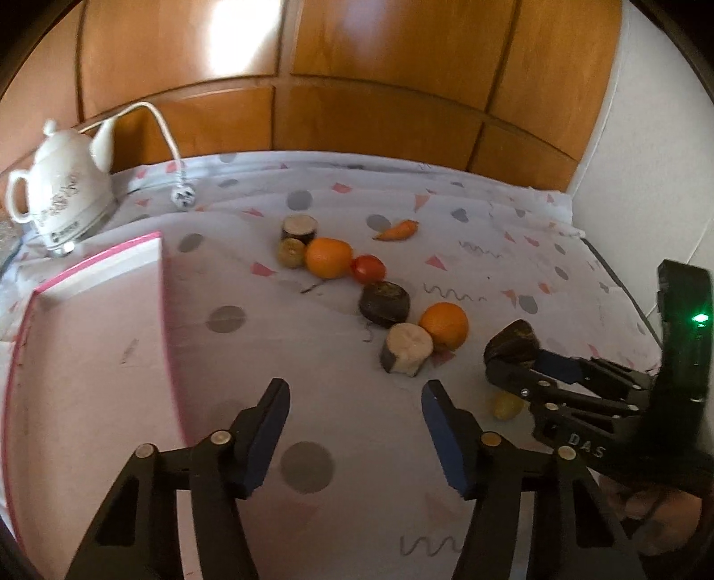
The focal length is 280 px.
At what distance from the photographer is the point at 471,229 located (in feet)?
1.186

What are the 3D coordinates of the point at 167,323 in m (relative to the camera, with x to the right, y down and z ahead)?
(-0.143, 0.010, 0.174)

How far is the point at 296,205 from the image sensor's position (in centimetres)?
30.8

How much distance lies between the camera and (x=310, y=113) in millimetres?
358

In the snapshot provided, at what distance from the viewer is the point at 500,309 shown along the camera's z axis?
260 millimetres

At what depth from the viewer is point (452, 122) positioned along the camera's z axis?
40.6 centimetres

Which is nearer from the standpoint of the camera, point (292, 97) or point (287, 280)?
point (287, 280)

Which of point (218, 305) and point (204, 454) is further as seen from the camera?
point (218, 305)

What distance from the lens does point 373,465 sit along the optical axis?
0.143 m

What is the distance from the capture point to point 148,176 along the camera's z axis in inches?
12.16

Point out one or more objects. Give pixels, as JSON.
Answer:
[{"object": "pink tray", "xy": [89, 356]}]

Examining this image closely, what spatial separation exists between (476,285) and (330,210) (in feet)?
0.629

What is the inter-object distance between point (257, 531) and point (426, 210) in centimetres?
38.9

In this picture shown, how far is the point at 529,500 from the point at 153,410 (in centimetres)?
26.5

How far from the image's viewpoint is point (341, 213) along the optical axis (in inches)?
12.67

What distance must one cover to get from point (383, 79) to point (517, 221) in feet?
1.088

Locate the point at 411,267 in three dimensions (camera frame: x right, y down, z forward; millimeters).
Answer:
(59, -45, 279)
